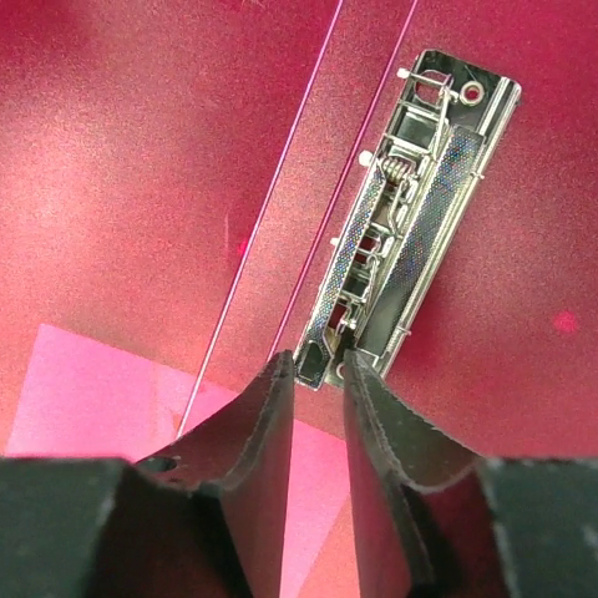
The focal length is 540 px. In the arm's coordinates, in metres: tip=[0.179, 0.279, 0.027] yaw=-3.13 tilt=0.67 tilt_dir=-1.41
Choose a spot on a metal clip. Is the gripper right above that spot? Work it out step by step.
Metal clip: pixel (455, 106)
Where the gripper would land: (323, 348)
Offset right in the image: about 0.037 m
Offset up in the image: about 0.070 m
Image right, in the arm's axes = (cos(yaw), sin(yaw)) = (cos(-3.13), sin(-3.13)) = (-1.000, -0.012)
Image up, in the arm's axes = (-sin(yaw), cos(yaw)) = (0.012, -1.000)
Move = offset right * image right + offset up * image up = 0.037 * (-1.000, -0.012) + 0.070 * (0.012, -1.000) = (-0.036, -0.070) m
Goal = tip + move = (0.179, 0.279) + (-0.036, -0.070) = (0.143, 0.209) m
Distance to move = sqrt((-0.036)^2 + (-0.070)^2) = 0.079 m
Lined up (within 0.02 m)? 0.079 >= 0.02, so no
